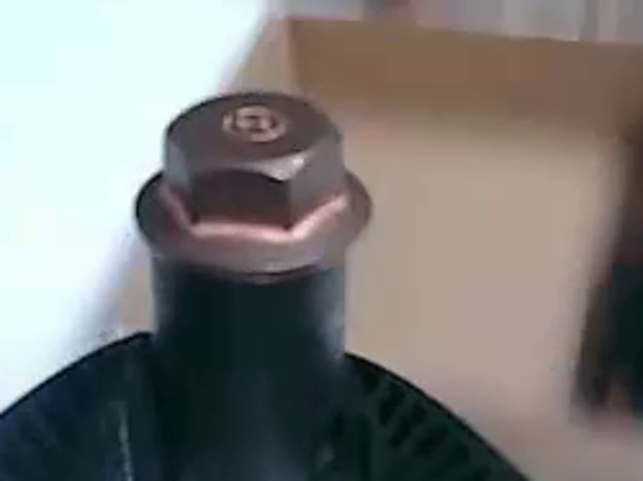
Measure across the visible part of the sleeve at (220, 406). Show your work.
True size ~ 2.1 cm
Opposite edges: (153, 406), (343, 406)
Size in the image = 343 - 153 = 190 px
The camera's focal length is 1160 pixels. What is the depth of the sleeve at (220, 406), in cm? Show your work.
Depth = focal length * true size / size in the image = 1160 * 2.1 / 190 = 12.8 cm
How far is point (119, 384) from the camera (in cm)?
12.6
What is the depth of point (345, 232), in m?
0.117
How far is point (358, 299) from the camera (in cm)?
37.1
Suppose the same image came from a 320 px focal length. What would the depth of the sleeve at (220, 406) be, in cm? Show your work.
Depth = focal length * true size / size in the image = 320 * 2.1 / 190 = 3.5 cm
